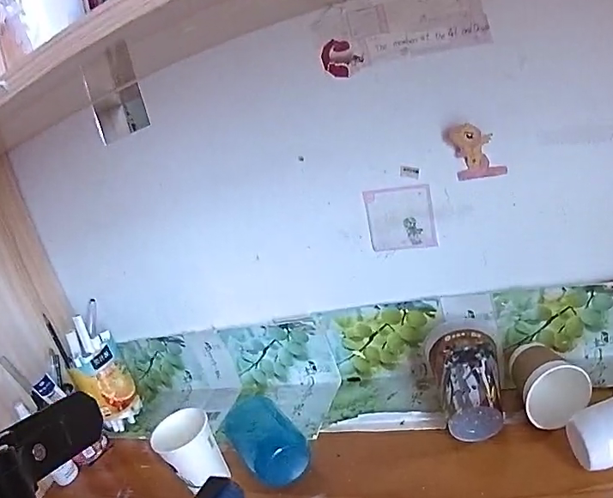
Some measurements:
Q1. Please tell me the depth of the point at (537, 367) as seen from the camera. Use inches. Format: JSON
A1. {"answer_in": 18.2}

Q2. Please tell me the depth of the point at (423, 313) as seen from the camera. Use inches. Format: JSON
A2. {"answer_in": 22.9}

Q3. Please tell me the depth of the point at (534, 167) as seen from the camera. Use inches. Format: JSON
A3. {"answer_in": 18.7}

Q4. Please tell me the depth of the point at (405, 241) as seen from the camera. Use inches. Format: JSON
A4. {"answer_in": 21.9}

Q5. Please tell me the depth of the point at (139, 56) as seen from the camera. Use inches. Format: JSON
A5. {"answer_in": 15.3}

